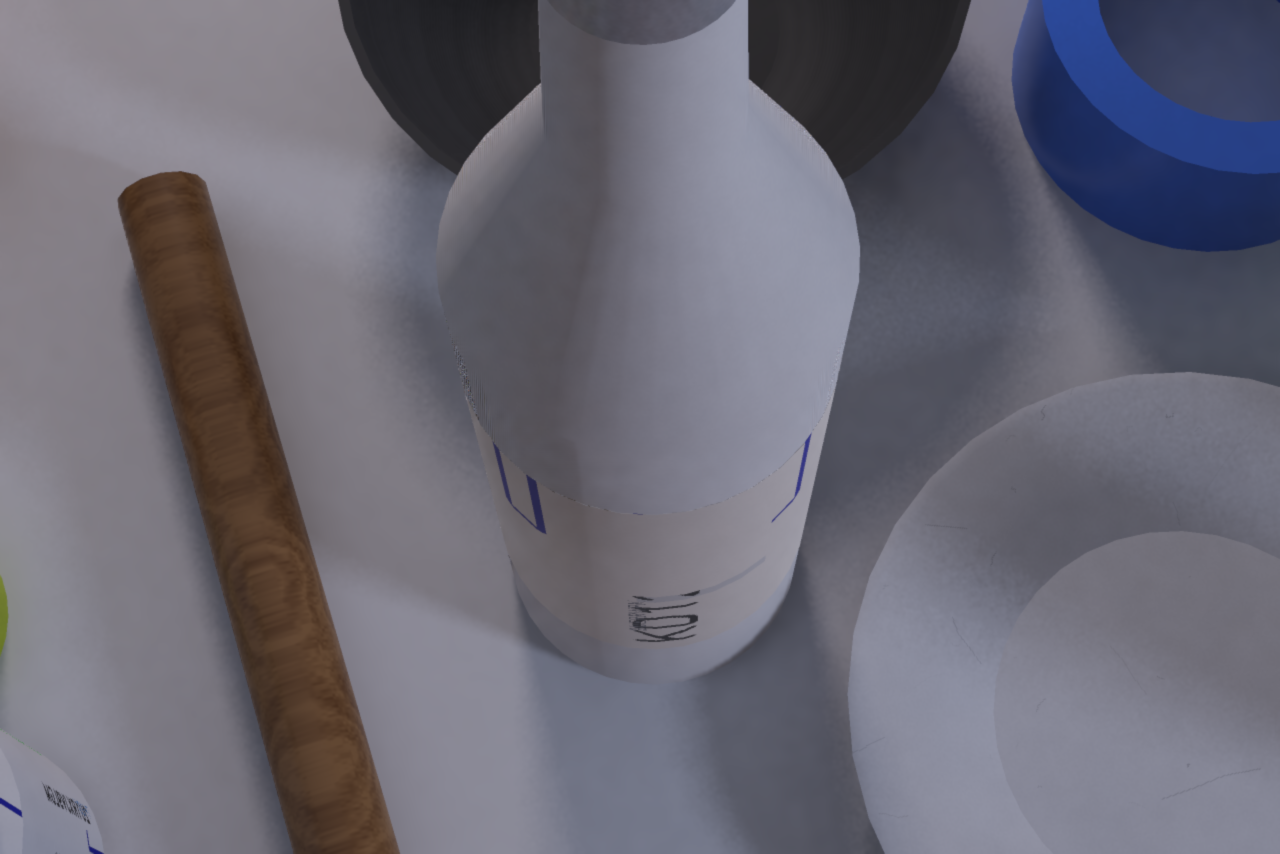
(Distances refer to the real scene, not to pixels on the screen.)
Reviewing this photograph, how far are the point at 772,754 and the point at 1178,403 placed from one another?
14.1 centimetres

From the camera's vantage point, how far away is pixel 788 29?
1.912 feet

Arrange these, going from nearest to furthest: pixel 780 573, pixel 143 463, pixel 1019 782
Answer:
pixel 780 573, pixel 1019 782, pixel 143 463

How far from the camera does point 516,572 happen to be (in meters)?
0.498

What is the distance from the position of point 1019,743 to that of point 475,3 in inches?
10.16

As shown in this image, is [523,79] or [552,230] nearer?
[552,230]

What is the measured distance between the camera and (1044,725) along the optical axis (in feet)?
1.688

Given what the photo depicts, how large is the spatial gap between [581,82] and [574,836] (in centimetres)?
27.7

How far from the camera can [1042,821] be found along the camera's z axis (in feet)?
1.661

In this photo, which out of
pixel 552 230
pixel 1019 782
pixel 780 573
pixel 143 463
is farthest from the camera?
pixel 143 463

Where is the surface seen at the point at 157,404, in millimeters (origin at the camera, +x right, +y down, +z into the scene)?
(-132, -6, 551)

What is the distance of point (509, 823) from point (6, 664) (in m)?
0.139

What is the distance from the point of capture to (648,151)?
291 mm

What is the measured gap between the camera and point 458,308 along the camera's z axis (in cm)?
35.1

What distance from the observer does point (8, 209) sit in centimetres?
57.1

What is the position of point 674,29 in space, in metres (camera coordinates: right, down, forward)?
(0.004, -0.051, 0.261)

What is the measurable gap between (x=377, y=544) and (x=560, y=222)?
0.237 meters

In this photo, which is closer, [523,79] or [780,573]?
[780,573]

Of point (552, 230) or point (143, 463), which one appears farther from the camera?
point (143, 463)

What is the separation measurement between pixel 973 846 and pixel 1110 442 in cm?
11.2

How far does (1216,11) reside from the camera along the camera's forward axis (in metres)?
0.588

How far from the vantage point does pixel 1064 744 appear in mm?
513

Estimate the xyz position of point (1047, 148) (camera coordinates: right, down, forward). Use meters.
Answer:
(0.114, -0.078, 0.562)
